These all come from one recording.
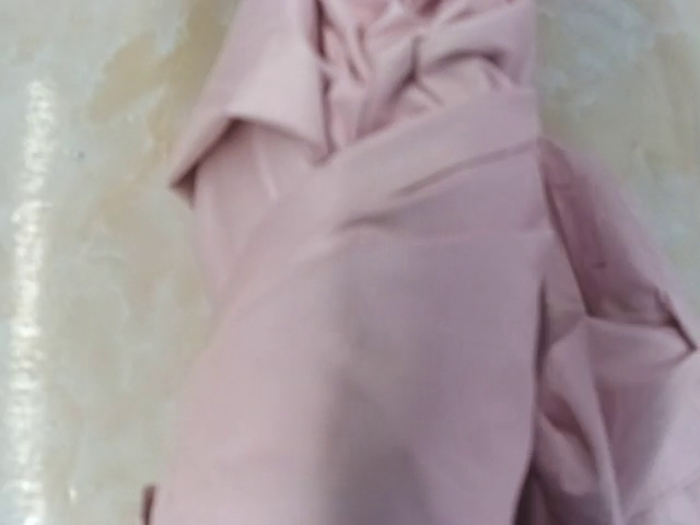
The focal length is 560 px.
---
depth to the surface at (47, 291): 122 millimeters
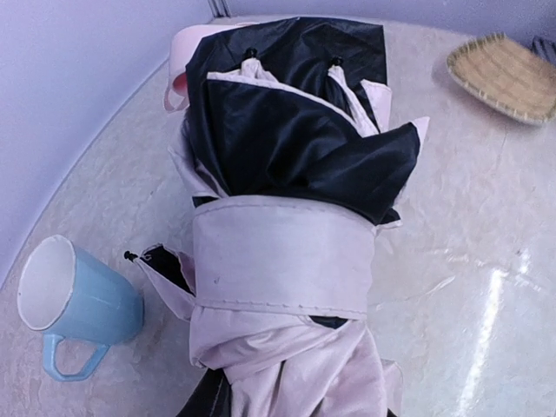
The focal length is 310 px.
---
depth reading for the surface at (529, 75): 318 millimeters
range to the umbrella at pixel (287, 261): 73 millimeters
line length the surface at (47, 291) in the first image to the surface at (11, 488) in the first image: 47 millimeters
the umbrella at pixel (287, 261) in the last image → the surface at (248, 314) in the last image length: 16 millimeters
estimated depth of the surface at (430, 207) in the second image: 273 millimeters
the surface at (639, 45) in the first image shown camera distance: 177 millimeters
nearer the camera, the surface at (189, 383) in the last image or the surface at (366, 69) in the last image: the surface at (366, 69) in the last image
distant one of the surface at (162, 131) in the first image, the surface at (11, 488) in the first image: the surface at (162, 131) in the first image
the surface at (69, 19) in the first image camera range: 137 millimeters
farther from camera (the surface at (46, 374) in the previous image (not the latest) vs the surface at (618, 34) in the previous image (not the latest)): the surface at (618, 34) in the previous image (not the latest)
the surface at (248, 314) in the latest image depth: 70 millimeters
